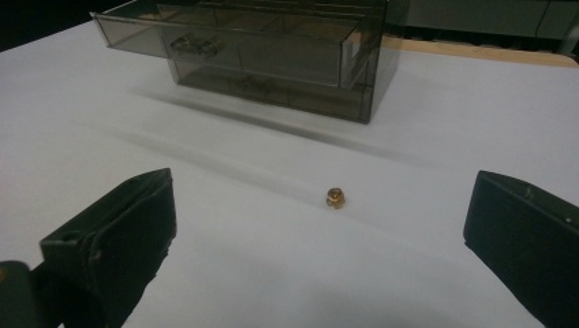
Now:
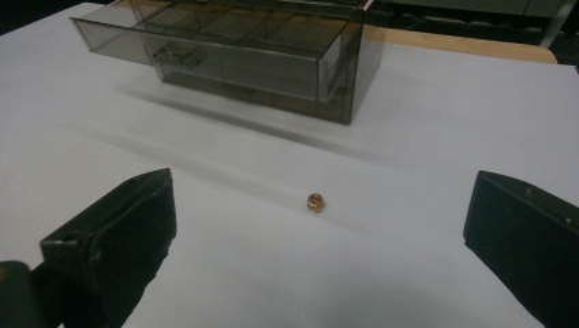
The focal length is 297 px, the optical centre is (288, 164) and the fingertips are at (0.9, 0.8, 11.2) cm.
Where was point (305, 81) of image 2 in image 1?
[327, 66]
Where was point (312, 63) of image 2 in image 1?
[335, 44]
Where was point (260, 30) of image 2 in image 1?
[278, 25]
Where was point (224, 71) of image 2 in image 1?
[243, 60]
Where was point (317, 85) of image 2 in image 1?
[340, 70]
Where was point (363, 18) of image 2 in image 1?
[386, 9]
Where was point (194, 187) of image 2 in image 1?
[207, 183]
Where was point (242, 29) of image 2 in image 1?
[260, 24]
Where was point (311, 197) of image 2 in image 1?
[330, 191]
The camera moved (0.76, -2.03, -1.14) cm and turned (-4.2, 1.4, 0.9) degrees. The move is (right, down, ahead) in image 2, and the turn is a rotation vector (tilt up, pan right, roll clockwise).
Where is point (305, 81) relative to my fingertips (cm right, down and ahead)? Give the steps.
Same point in image 1: (327, 66)
Lens distortion: small
Corrected for the turn = (327, 66) rotated by (4.2, -1.4, -0.9) degrees = (319, 41)
Disparity in y = 41 - 81 = -40 px
Pixels from centre = 41 - 164 = -123 px
Depth = (focal length × move down - pixels from centre × move ahead) / disparity = (297 × (-2.03) - (-123) × (-1.14)) / (-40) = (-602.91 - 140.22) / (-40) = -743.13 / (-40) = 18.6 cm
Right of the camera = (x - centre x) × depth / focal length = (305 - 288) × 18.6 / 297 = 1.1 cm
Down from the camera = (y - centre y) × depth / focal length = (81 - 164) × 18.6 / 297 = -5.2 cm
Offset = (right, down, depth) - fingertips = (1.1, -5.2, 18.6) - (0.9, 0.8, 11.2) = (0.2, -6.0, 7.4) cm
Between the fingers? no
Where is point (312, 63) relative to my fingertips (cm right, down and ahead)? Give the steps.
Same point in image 1: (335, 44)
Lens distortion: small
Corrected for the turn = (335, 44) rotated by (4.2, -1.4, -0.9) degrees = (327, 18)
Disparity in y = 18 - 63 = -45 px
Pixels from centre = 18 - 164 = -146 px
Depth = (focal length × move down - pixels from centre × move ahead) / disparity = (297 × (-2.03) - (-146) × (-1.14)) / (-45) = (-602.91 - 166.44) / (-45) = -769.35 / (-45) = 17.1 cm
Right of the camera = (x - centre x) × depth / focal length = (312 - 288) × 17.1 / 297 = 1.4 cm
Down from the camera = (y - centre y) × depth / focal length = (63 - 164) × 17.1 / 297 = -5.8 cm
Offset = (right, down, depth) - fingertips = (1.4, -5.8, 17.1) - (0.9, 0.8, 11.2) = (0.5, -6.6, 5.9) cm
Between the fingers? no
